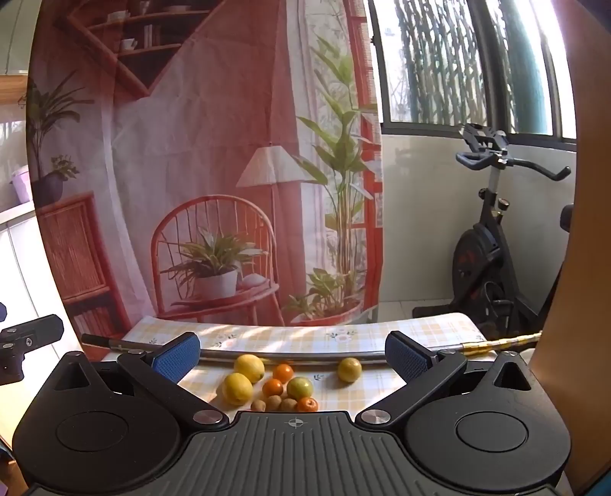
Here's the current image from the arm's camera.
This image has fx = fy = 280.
does the camera sit more than 200cm from the spot at pixel x=316, y=66
Yes or no? Answer: No.
does the camera sit more than 40cm from the spot at pixel x=181, y=243
Yes or no? Answer: Yes.
does the camera sit more than 60cm from the spot at pixel x=493, y=84
Yes or no? Answer: Yes.
does the camera sit more than 73cm from the spot at pixel x=435, y=87
Yes or no? Answer: Yes.
